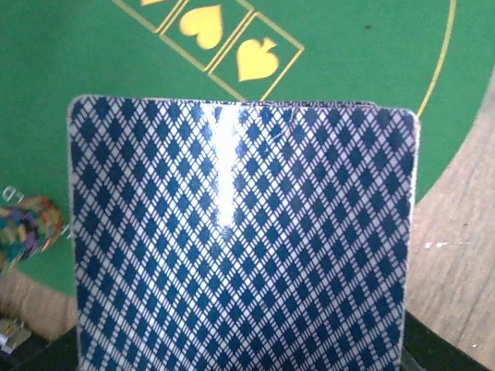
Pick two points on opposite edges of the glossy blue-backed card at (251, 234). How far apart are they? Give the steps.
Real size ≈ 5.4 cm
Edge pixels: (73, 232), (408, 236)
Size in the image = √((408 - 73)² + (236 - 232)²) = 335 px
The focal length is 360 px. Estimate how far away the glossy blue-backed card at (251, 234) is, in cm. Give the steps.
Depth = focal length · real size / size in the image = 360 · 5.4 / 335 = 5.8 cm
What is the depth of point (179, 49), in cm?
26.1
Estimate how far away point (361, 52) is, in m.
0.251
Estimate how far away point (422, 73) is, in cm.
24.9
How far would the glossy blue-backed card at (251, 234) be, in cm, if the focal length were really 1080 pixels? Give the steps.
Depth = focal length · real size / size in the image = 1080 · 5.4 / 335 = 17.4 cm
